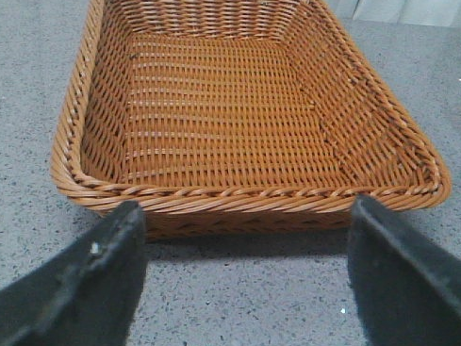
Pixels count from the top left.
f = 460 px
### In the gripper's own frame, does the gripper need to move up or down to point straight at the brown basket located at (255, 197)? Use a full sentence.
To aim directly at the brown basket located at (255, 197), the end effector must shift, in its own frame, down.

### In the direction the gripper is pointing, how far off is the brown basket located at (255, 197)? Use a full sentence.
Measured along the approach axis, the fingertips are short of the brown basket located at (255, 197) by 12.8 centimeters.

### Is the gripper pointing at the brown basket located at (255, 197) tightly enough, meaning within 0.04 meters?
no

